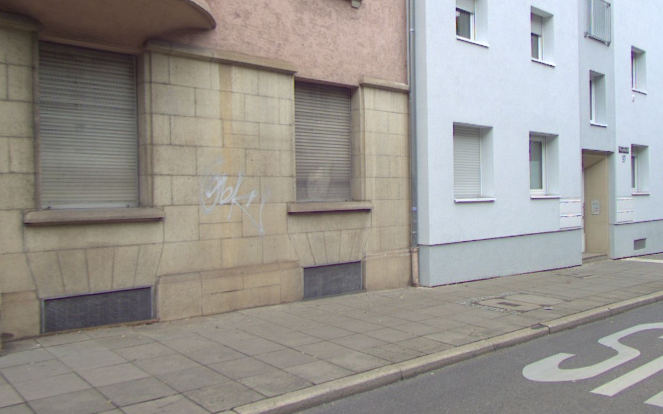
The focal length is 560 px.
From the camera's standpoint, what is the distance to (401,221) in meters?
10.1

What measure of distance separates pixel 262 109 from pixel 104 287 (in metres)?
3.17

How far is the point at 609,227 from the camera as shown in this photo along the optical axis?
50.8 ft

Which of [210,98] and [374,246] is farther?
[374,246]

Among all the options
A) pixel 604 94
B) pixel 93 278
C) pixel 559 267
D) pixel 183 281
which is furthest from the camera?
pixel 604 94

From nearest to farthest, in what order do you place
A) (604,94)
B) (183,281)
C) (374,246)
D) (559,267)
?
(183,281)
(374,246)
(559,267)
(604,94)

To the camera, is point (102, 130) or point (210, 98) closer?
point (102, 130)

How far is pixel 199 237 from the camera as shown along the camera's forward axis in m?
7.34

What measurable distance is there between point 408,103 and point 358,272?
122 inches

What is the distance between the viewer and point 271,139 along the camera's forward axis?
810cm

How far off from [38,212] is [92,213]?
22.4 inches

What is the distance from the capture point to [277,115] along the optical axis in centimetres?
817

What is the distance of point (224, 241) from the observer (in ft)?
24.9

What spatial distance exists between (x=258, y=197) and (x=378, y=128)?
9.07 ft

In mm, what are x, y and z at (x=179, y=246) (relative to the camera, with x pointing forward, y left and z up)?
(7119, 1938, -482)

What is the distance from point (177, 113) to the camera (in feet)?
23.3

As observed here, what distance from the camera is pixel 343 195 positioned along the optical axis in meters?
9.44

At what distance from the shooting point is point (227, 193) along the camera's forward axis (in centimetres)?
764

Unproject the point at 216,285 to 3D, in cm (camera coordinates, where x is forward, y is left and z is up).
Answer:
(741, 153, -100)

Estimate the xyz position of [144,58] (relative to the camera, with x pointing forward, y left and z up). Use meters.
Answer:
(6.86, 2.32, 1.77)

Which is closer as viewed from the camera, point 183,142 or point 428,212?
point 183,142

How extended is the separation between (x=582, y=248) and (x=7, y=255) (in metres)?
12.5

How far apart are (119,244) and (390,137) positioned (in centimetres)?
507
